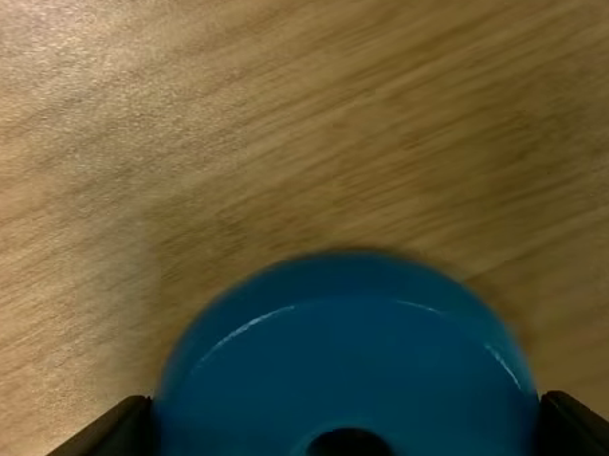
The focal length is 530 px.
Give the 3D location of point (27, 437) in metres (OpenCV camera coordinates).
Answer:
(-0.054, 0.041, 0.104)

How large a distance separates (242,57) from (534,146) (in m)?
0.052

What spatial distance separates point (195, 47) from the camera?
8.5 centimetres

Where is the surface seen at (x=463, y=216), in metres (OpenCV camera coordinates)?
(0.028, -0.002, 0.092)

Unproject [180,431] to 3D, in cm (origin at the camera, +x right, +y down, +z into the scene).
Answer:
(-1.9, 3.2, 8.3)

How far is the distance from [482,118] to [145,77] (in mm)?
56

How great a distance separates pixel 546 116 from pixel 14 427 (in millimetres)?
115

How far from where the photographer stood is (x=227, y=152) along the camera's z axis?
0.293 feet

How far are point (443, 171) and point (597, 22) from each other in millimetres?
35

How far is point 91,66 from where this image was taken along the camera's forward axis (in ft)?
0.283

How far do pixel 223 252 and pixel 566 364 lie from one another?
2.75 inches

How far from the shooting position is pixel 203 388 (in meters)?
0.081

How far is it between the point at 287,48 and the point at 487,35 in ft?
0.107

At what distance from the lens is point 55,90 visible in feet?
0.286

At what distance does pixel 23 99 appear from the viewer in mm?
88

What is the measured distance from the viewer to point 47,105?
0.288 feet

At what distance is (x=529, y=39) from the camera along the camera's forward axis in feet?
0.277

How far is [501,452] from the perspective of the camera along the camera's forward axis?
0.269ft
